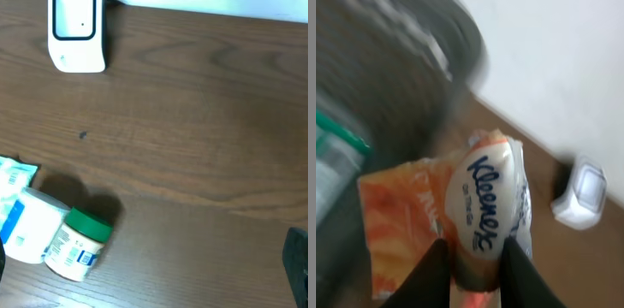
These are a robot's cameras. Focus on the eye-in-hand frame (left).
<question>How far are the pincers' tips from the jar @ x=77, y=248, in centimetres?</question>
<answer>approx. 30 cm</answer>
